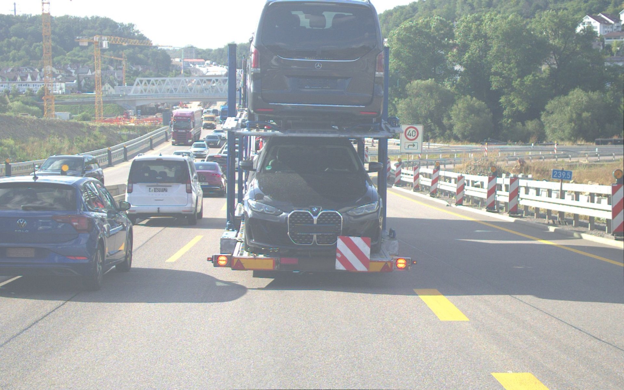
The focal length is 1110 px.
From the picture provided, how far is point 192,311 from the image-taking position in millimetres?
12122

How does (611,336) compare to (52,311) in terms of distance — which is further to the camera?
(52,311)

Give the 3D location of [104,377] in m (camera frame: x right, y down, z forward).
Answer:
(-1.52, 1.37, 8.22)

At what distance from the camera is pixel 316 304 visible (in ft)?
42.0

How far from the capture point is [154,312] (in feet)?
39.5

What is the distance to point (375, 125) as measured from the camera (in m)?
15.1

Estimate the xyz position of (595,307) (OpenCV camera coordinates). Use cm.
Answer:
(329, 133, 1280)

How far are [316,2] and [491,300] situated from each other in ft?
14.5

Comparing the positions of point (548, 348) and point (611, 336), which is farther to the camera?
point (611, 336)

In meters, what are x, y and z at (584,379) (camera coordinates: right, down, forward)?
(2.03, 1.39, 8.26)

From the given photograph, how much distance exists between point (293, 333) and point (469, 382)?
2.72 meters

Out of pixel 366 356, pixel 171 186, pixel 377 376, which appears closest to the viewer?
pixel 377 376

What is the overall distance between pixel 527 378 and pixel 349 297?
537cm

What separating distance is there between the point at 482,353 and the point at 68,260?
18.3 feet

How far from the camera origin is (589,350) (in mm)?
9682

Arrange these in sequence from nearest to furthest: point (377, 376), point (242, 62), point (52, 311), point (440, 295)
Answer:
point (377, 376) → point (52, 311) → point (440, 295) → point (242, 62)

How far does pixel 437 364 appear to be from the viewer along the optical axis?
8.88 meters

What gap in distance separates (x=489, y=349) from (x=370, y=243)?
440cm

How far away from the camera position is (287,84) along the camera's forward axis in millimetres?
14506

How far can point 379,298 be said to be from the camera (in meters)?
13.5

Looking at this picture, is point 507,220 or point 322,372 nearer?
point 322,372

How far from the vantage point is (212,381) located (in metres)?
8.12

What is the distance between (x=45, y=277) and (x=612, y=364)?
22.5 feet
